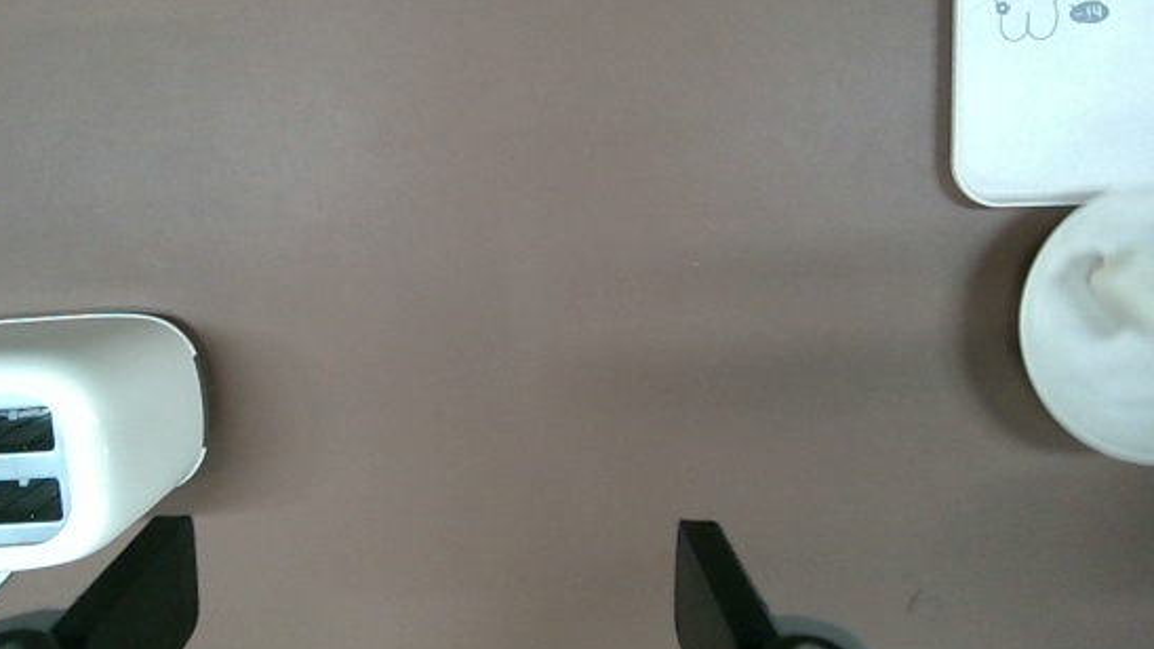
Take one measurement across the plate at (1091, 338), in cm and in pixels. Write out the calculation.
Actual size ≈ 17.9 cm
Edge pixels: (1085, 205), (1085, 443)
Apparent size = 443 − 205 = 238 px
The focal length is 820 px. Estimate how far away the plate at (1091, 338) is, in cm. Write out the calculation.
Distance = focal length × actual size / apparent size = 820 × 17.9 / 238 = 61.7 cm
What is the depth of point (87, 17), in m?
0.596
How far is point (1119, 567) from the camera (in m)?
0.624
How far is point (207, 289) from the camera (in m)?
0.611
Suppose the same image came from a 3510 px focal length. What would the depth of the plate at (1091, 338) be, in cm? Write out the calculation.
Distance = focal length × actual size / apparent size = 3510 × 17.9 / 238 = 264.0 cm
